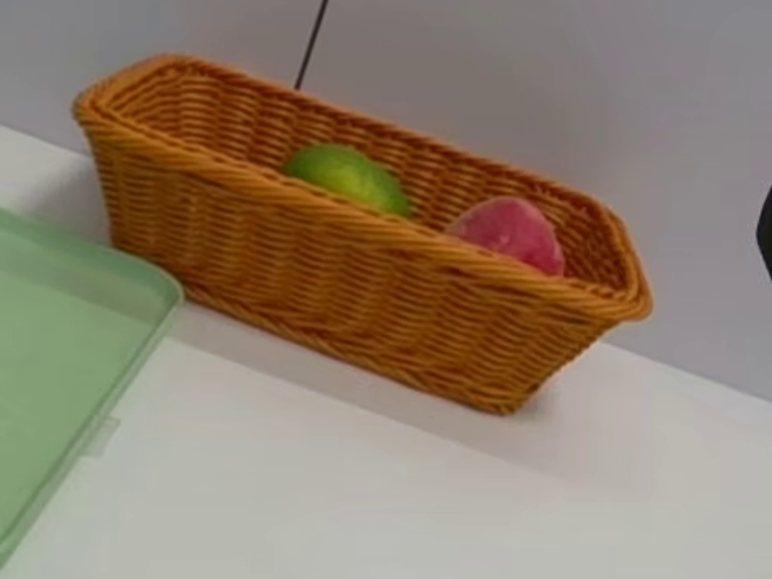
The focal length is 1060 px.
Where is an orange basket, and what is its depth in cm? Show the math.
Location: (341, 275)
Endpoints: (92, 147), (610, 328)
Span in the image = sqrt((610 - 92)^2 + (328 - 147)^2) = 549 px
True span ≈ 25.4 cm
Depth = focal length * true span / span in the image = 1060 * 25.4 / 549 = 49.0 cm
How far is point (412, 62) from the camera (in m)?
0.643
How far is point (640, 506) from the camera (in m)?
0.489
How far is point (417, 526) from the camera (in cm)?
42.1
